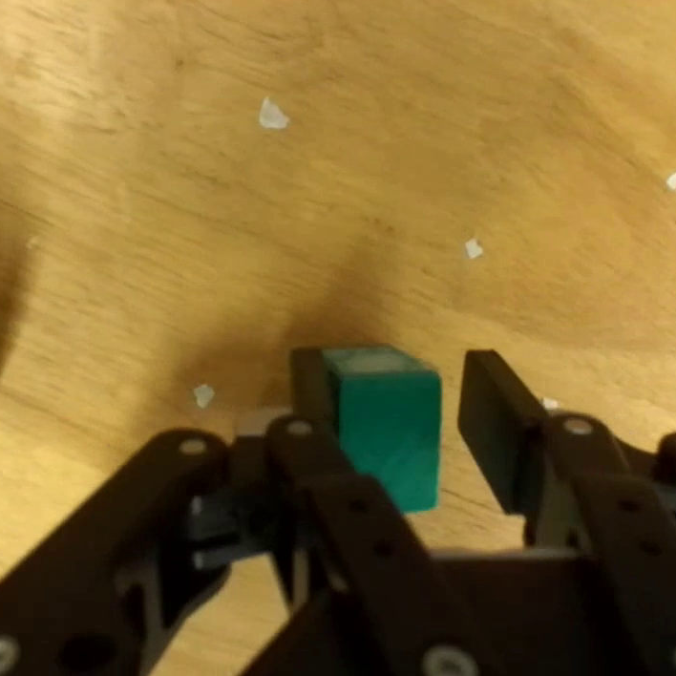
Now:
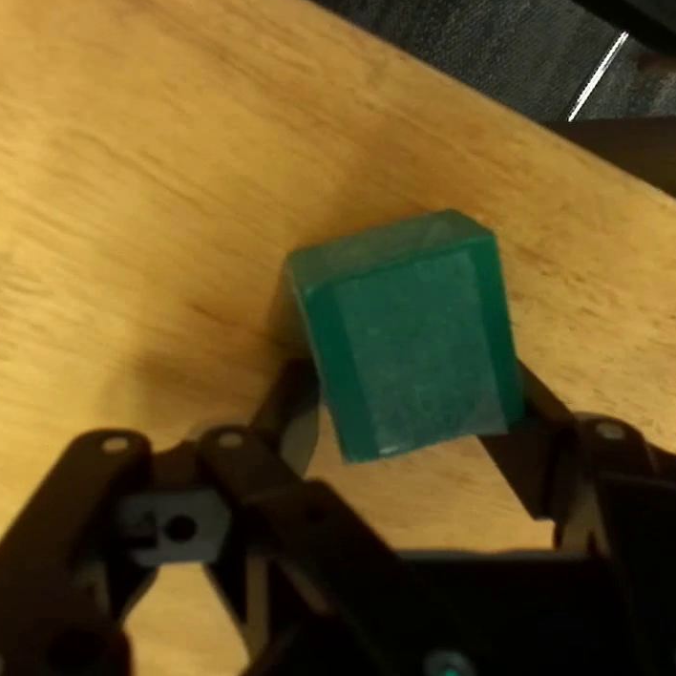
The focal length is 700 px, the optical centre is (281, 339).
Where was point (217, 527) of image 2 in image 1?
on the gripper
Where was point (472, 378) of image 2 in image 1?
moved
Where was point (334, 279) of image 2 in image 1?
moved
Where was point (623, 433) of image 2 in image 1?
on the gripper
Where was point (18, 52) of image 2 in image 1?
out of view
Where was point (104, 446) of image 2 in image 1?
on the gripper
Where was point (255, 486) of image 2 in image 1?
on the gripper
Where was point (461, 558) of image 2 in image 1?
on the gripper
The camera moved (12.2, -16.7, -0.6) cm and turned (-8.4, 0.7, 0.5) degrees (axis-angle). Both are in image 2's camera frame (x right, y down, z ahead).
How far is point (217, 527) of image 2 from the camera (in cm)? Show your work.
In image 1: it moves with the camera, so can't triangulate
Depth ~ 11.6 cm
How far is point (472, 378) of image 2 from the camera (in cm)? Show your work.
In image 1: it moved, so can't triangulate
Depth ~ 13.9 cm
